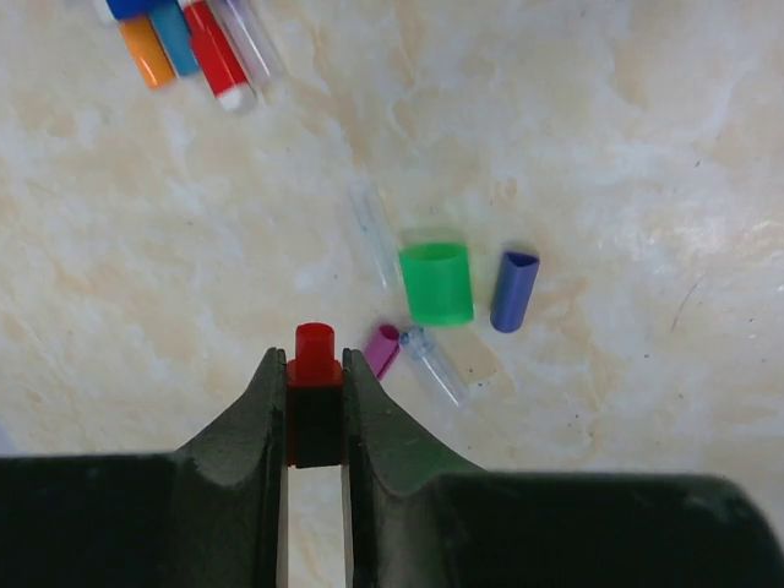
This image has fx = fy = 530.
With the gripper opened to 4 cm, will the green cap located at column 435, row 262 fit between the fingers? yes
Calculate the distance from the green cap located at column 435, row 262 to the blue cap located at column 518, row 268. I'd say 30 mm.
